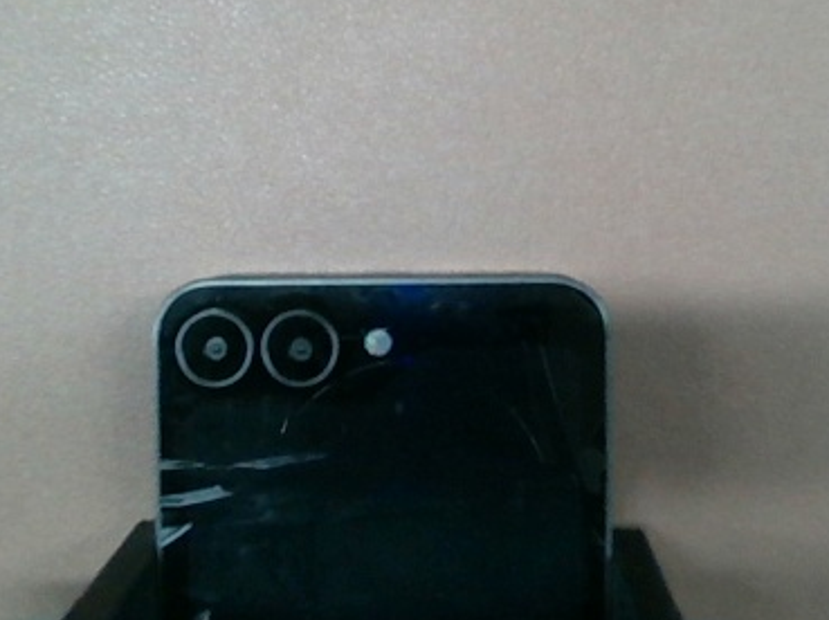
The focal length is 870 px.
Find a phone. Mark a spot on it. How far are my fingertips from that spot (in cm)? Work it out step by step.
Where the fingertips would meet: pixel (397, 562), depth ≈ 16.4 cm
Phone: pixel (387, 445), depth ≈ 14.1 cm
Forward = object depth - fingertip depth = 14.1 - 16.4 = -2.3 cm
Right of the fingertips ≈ 0.0 cm
Down from the fingertips ≈ -2.7 cm
Distance = sqrt(forward^2 + right^2 + down^2) = sqrt((-2.3)^2 + 0.0^2 + (-2.7)^2) = 3.5 cm
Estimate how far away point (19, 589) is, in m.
0.15
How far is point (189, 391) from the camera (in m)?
0.14
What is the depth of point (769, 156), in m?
0.15
